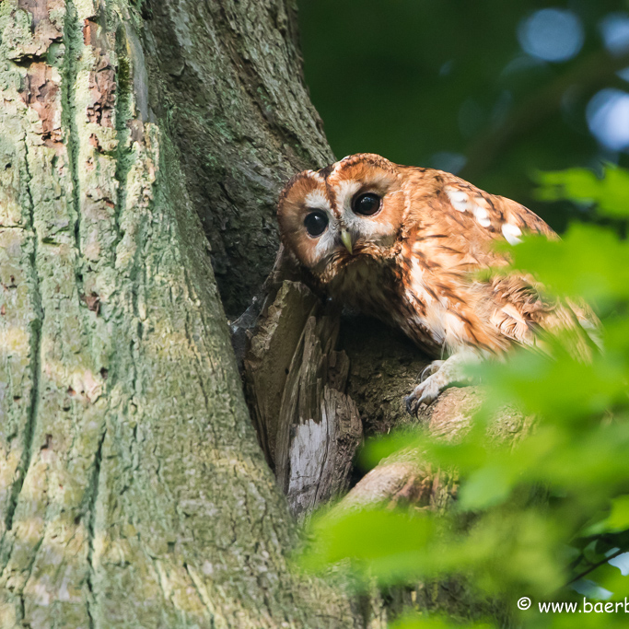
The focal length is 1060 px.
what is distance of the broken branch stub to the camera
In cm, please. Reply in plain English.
About 76.1 centimeters from the camera.
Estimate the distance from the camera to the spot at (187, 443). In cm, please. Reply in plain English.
It's 60.3 centimeters away.
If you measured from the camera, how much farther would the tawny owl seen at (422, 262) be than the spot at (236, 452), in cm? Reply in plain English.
The gap is 27.7 centimeters.
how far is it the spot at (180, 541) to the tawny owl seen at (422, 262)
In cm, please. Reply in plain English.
They're about 38.9 centimeters apart.
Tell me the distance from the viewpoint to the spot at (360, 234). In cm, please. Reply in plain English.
Approximately 92.2 centimeters.
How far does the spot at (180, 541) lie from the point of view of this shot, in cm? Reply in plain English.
The depth is 57.4 centimeters.
